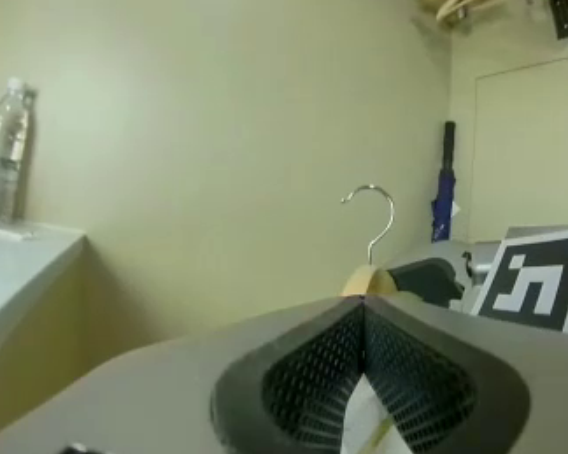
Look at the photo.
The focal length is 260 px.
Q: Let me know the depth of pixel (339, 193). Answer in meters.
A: 0.607 m
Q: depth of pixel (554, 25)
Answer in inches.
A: 13.3 in
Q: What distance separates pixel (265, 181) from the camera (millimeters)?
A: 538 mm
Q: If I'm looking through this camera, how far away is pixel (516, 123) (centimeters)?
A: 52.2 cm
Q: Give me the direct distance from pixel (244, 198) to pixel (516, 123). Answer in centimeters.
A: 76.4 cm
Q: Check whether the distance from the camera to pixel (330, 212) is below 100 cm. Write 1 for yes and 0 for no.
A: 1
